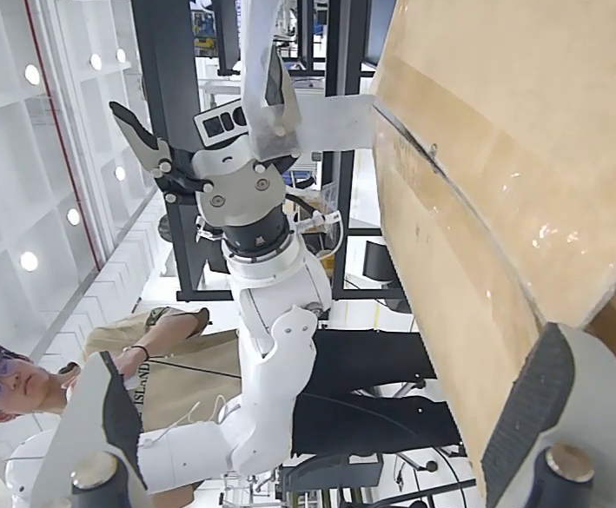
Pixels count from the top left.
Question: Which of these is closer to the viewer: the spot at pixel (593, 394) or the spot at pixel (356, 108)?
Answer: The spot at pixel (593, 394)

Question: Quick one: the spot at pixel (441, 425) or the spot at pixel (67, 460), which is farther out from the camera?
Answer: The spot at pixel (441, 425)

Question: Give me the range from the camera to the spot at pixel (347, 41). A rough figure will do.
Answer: 70 centimetres

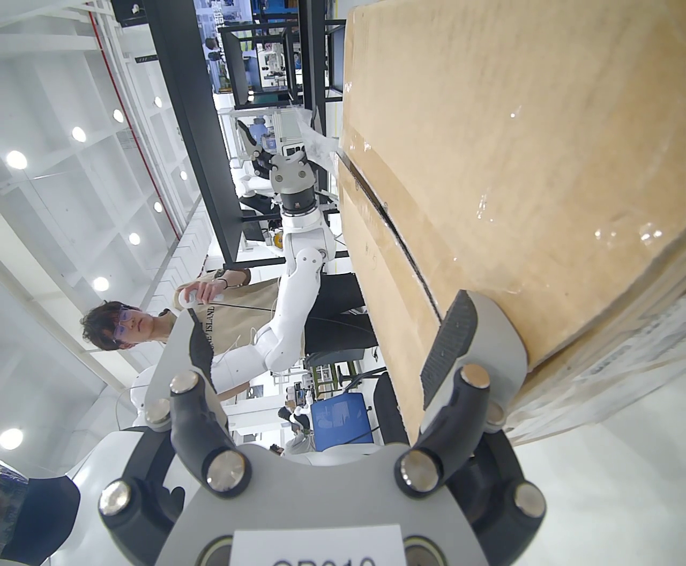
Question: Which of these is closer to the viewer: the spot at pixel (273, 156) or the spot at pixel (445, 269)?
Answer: The spot at pixel (445, 269)

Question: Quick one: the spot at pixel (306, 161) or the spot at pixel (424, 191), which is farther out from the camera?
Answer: The spot at pixel (306, 161)

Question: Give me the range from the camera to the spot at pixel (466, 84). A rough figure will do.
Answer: 9 centimetres

